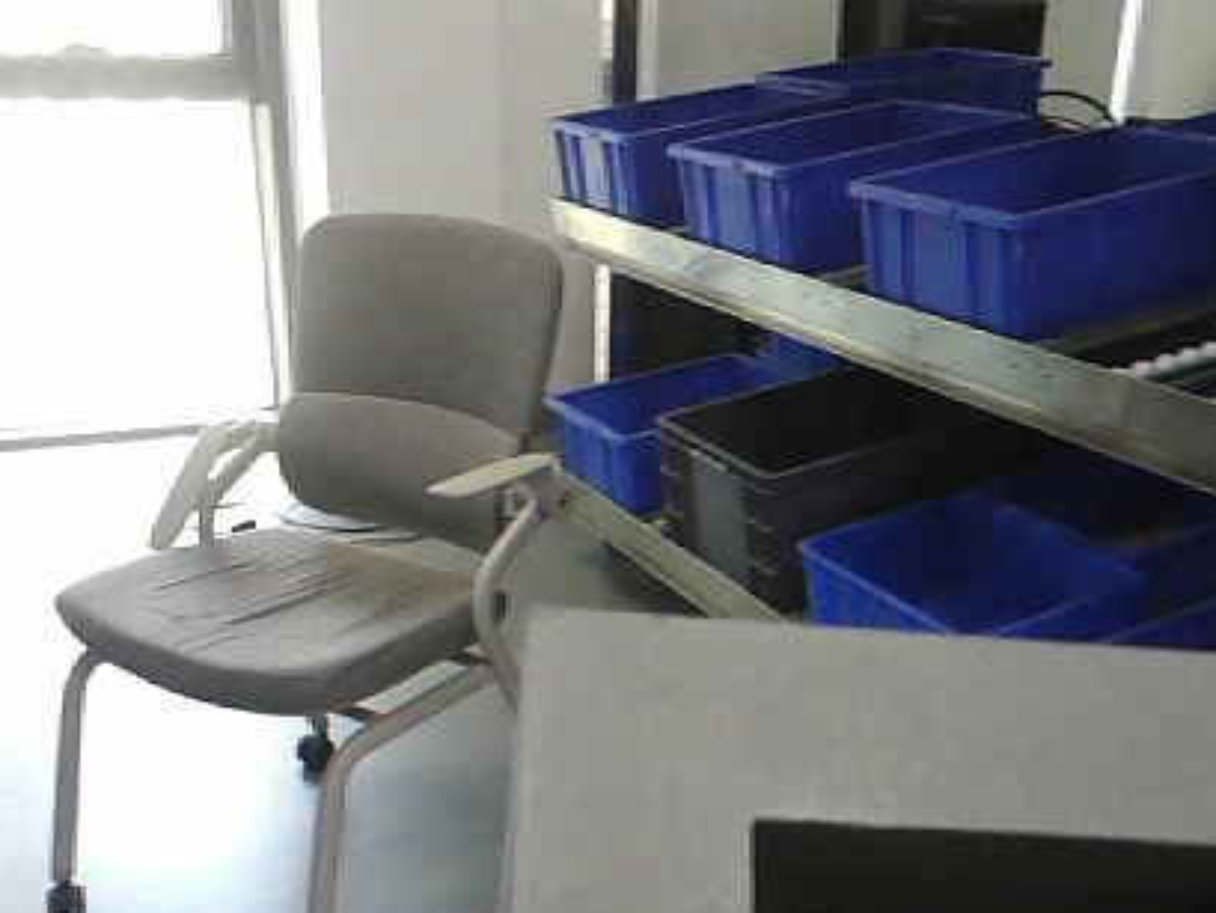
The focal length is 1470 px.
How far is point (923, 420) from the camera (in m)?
2.564
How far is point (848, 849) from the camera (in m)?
0.128
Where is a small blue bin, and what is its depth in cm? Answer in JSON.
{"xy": [961, 563], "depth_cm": 236.3}
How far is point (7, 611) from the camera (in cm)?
286.9
